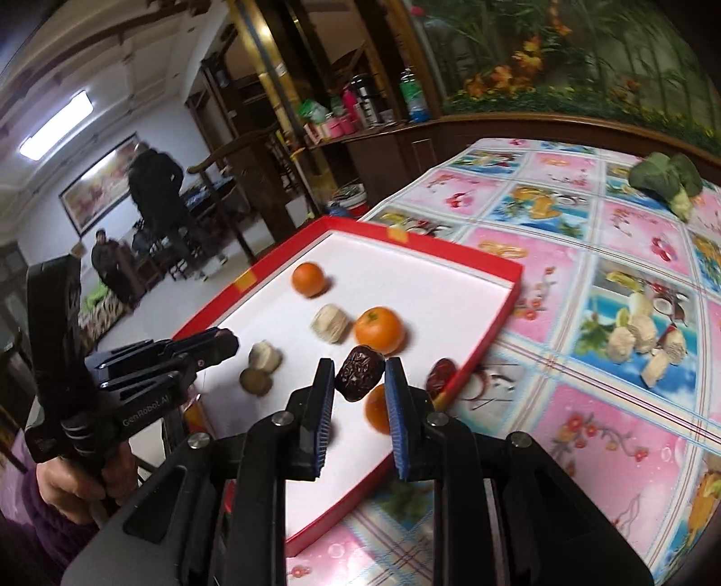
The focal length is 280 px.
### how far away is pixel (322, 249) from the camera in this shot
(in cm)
approx. 33.5 centimeters

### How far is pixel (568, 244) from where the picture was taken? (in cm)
approx. 21.1 centimeters

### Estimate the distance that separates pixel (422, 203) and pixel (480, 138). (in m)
approx. 1.029 meters

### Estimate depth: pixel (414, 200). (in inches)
approx. 14.6 inches

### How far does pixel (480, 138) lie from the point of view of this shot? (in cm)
approx. 104.1 centimeters

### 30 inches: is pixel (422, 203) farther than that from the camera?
no

